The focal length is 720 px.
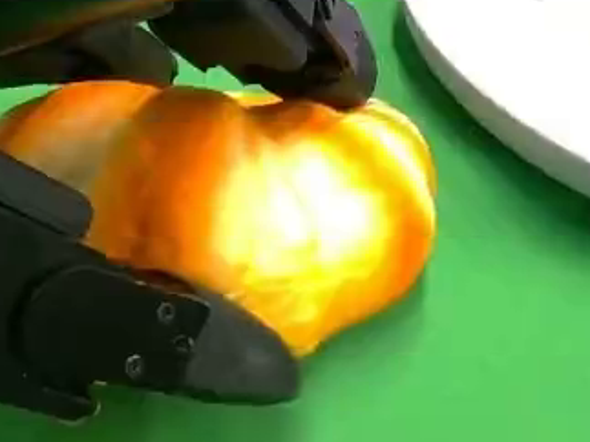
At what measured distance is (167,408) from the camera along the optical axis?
15.0cm

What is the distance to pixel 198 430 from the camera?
14.8 cm

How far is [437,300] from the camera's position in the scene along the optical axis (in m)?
0.18

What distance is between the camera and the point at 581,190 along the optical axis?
19.4cm

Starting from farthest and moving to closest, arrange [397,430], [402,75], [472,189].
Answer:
[402,75] → [472,189] → [397,430]

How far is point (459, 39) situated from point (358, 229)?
0.12 metres

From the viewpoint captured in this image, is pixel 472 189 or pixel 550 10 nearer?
pixel 472 189

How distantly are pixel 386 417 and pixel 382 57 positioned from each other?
0.13m

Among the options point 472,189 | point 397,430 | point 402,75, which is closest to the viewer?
point 397,430

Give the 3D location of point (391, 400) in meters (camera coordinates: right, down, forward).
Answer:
(0.020, 0.039, 0.159)

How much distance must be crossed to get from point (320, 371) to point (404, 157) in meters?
0.05

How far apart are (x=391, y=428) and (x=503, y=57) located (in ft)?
0.45

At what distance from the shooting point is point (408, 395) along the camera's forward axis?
0.16 metres

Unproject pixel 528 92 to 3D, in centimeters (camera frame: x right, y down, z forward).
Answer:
(7.3, -4.1, 22.9)

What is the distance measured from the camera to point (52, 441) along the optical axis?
0.14 m

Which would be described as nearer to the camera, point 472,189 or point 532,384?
point 532,384

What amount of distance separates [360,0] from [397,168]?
5.17 inches

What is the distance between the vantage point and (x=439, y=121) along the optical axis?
8.69 inches

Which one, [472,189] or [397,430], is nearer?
[397,430]

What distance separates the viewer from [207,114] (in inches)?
5.11

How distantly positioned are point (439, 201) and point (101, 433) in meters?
0.11

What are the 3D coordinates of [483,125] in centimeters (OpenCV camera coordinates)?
(5.2, -2.7, 20.6)

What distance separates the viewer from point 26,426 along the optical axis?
14.2cm
